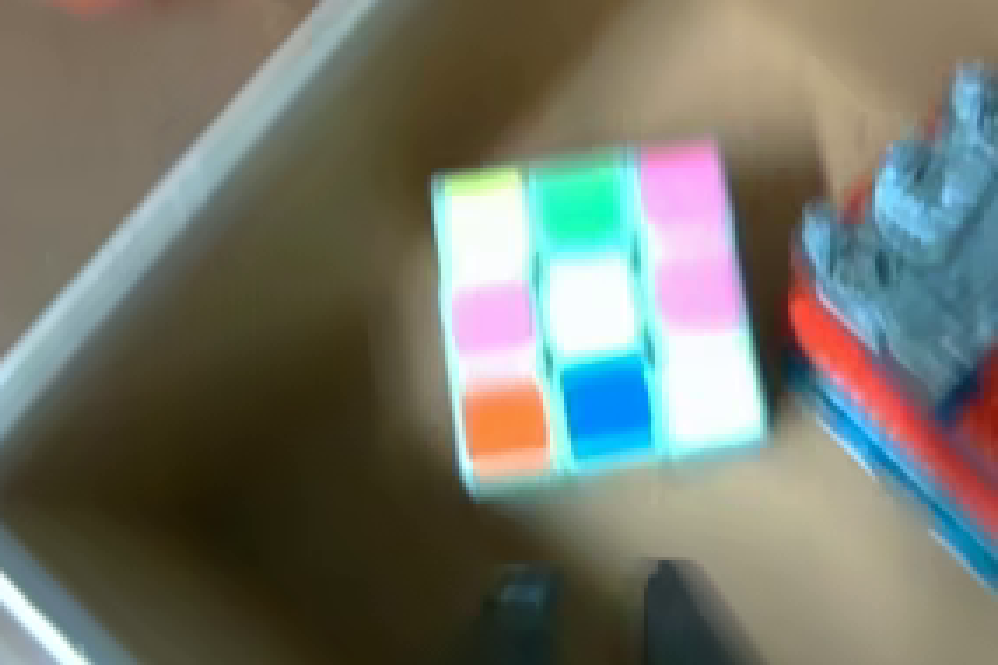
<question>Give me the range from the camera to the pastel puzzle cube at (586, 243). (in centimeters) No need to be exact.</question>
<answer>21 cm</answer>
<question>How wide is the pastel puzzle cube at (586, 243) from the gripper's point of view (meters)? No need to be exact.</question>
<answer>0.05 m</answer>
